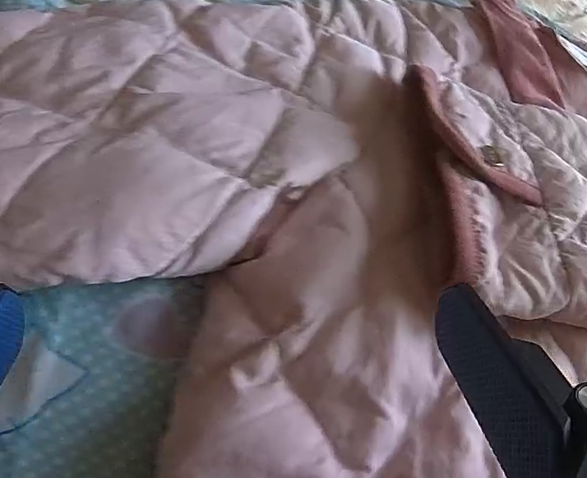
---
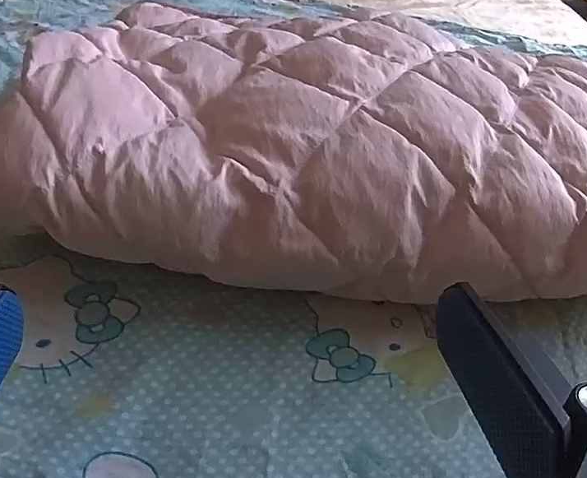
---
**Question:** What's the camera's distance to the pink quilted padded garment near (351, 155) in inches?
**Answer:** 9.8 inches

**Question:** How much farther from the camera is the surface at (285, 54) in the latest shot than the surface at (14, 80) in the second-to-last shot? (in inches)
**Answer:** 3.8 inches

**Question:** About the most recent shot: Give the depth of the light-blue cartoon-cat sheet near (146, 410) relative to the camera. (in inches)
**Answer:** 9.3 inches

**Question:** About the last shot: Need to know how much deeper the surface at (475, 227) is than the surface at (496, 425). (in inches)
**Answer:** 6.7 inches

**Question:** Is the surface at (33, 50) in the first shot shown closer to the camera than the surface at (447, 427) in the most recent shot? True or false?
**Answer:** true

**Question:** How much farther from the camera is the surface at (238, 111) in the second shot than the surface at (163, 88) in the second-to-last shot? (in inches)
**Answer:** 1.4 inches

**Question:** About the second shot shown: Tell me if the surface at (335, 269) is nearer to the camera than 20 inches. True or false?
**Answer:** true

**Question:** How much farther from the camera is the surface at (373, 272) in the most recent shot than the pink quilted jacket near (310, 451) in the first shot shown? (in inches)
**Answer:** 3.1 inches

